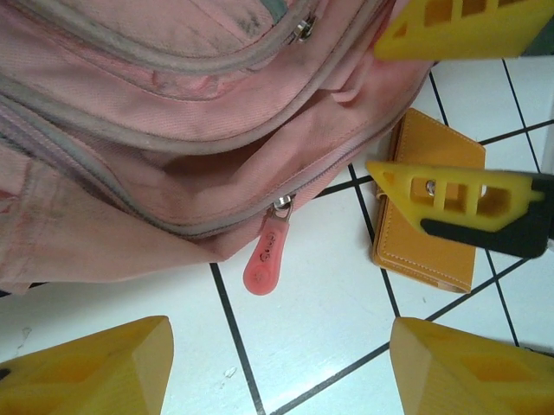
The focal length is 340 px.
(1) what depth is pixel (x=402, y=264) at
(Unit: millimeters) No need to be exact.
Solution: About 200 mm.
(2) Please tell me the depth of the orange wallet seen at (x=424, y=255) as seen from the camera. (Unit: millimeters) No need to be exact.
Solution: About 206 mm.
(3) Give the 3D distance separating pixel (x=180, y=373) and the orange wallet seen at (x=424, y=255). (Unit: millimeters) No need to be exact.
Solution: About 150 mm.
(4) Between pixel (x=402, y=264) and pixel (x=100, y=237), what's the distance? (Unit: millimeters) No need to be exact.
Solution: About 163 mm.
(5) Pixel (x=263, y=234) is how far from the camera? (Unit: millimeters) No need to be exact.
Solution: About 134 mm.
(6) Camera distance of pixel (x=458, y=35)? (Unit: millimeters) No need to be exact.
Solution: About 124 mm.
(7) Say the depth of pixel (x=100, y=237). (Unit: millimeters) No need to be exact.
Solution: About 100 mm.
